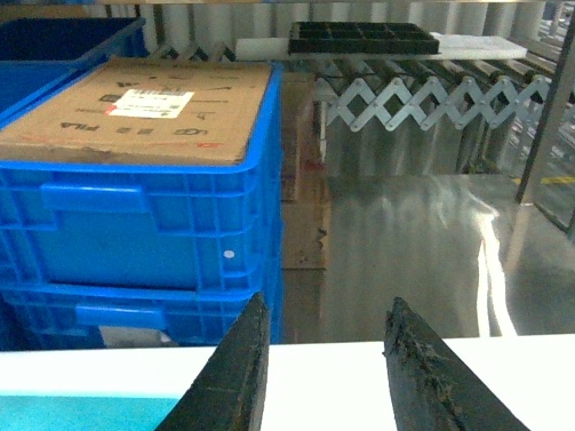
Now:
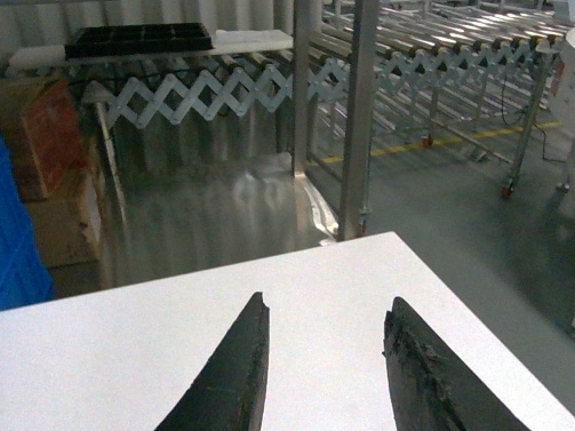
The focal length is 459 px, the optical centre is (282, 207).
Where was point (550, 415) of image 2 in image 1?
out of view
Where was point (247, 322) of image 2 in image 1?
on the gripper
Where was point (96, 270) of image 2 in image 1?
[319, 278]
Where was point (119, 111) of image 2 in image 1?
[338, 111]
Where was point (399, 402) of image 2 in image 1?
on the gripper
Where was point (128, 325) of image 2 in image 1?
hidden
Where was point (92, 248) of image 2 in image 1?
[324, 256]
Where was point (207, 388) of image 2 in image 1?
on the gripper
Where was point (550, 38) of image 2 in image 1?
out of view
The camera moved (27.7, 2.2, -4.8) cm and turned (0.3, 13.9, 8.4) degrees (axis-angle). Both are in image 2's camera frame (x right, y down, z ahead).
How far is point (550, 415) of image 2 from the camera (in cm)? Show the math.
Same point in image 1: out of view, so can't triangulate
Depth by eye ≈ 42.4 cm
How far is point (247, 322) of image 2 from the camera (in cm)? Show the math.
Same point in image 1: it moves with the camera, so can't triangulate
Depth by eye ≈ 9.0 cm
